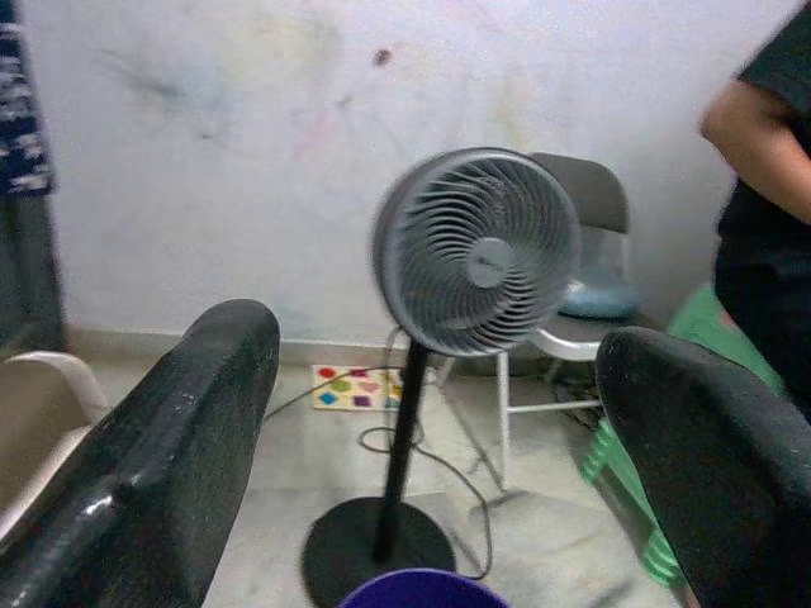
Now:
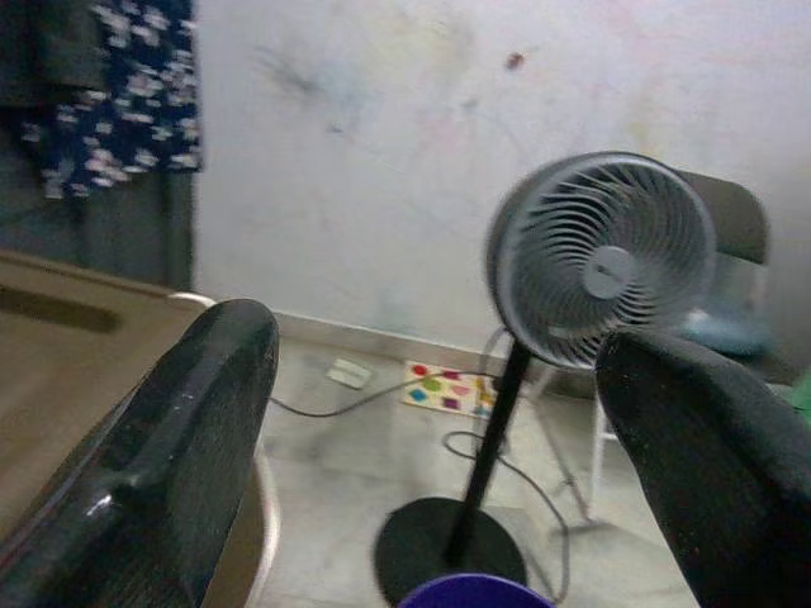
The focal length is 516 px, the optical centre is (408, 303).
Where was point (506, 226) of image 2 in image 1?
[387, 227]
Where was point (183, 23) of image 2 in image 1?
[5, 26]
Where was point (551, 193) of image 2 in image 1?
[426, 192]
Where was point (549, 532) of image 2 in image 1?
[469, 510]
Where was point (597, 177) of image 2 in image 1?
[467, 174]
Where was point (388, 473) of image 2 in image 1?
[305, 482]
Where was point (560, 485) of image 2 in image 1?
[475, 463]
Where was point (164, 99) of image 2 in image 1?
out of view
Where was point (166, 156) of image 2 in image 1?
[6, 179]
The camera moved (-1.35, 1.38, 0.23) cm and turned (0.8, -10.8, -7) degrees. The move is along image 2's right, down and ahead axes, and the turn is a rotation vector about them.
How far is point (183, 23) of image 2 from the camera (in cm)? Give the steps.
Same point in image 1: (5, 26)
Lens distortion: small
Corrected for the turn = (5, 26) rotated by (-0.8, 10.8, 7) degrees = (175, 29)
Disparity in x = 175 - 183 = -8 px, too small to triangulate
Depth by eye ~ 90.4 cm
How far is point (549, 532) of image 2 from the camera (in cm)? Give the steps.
Same point in image 1: (469, 510)
Lens distortion: small
Corrected for the turn = (469, 510) rotated by (-0.8, 10.8, 7) degrees = (544, 538)
Disparity in y = 538 - 532 = 6 px, too small to triangulate
Depth by eye ~ 101.9 cm
